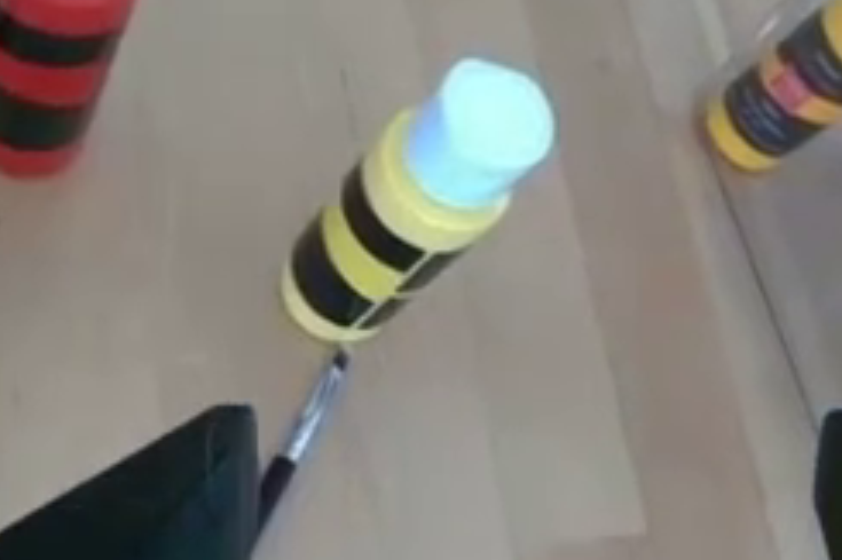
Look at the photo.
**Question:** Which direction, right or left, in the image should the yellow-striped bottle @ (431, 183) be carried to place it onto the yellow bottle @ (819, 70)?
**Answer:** Right

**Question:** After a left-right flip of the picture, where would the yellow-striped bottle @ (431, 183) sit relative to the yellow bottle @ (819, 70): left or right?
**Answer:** Right

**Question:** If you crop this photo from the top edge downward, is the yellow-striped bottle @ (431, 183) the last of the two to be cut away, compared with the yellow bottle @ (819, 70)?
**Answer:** Yes

